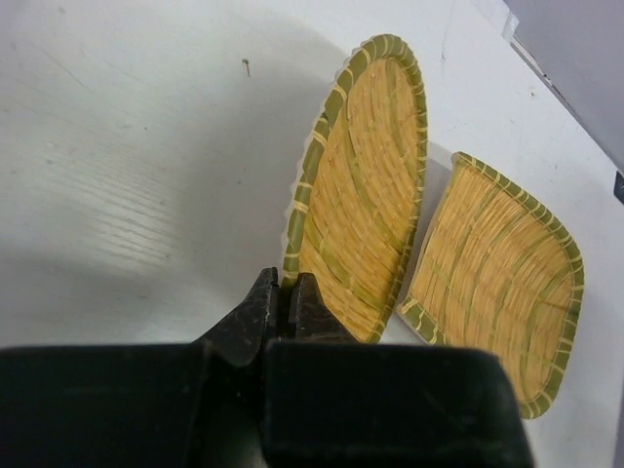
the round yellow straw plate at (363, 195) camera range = 21.4 cm
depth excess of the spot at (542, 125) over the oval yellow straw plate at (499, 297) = 5.4 cm
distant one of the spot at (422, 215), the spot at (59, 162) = The spot at (422, 215)
